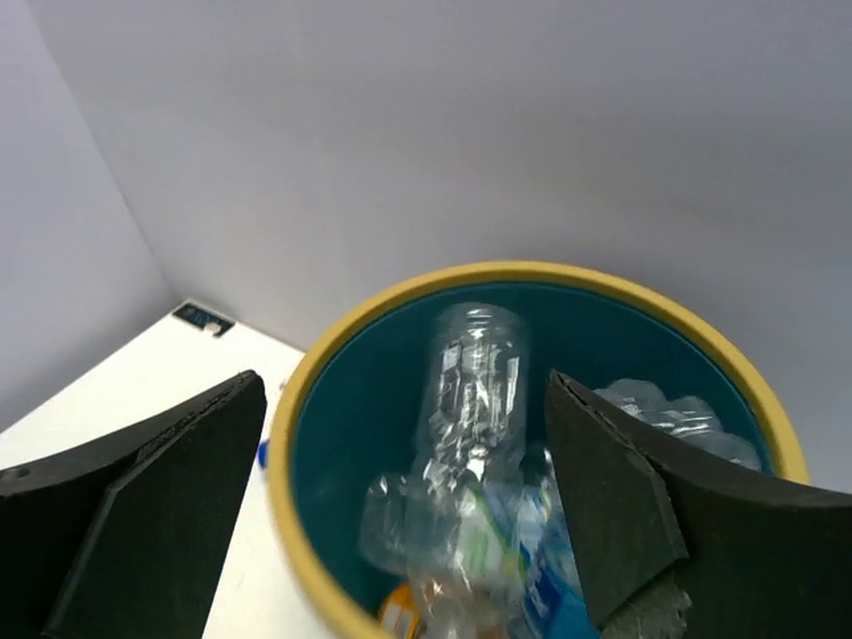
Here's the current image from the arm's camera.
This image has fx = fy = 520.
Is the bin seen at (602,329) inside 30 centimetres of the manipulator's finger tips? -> Yep.
